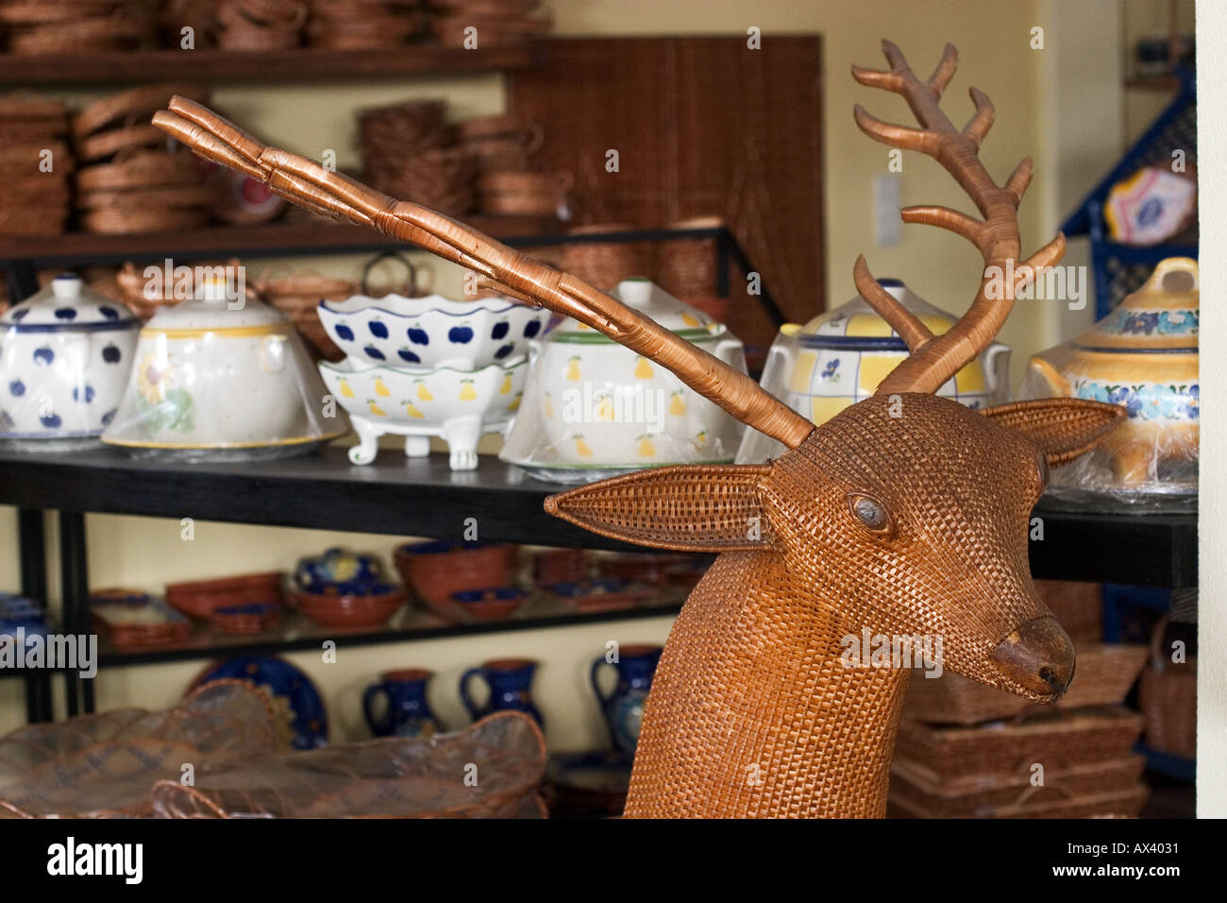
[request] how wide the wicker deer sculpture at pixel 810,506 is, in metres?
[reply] 0.559 m.
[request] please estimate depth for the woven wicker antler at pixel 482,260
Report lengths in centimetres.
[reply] 183.6 cm.
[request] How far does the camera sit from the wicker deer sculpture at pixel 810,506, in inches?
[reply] 70.0 in.
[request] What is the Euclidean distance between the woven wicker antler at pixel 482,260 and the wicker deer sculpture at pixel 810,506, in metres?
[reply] 0.327 m.
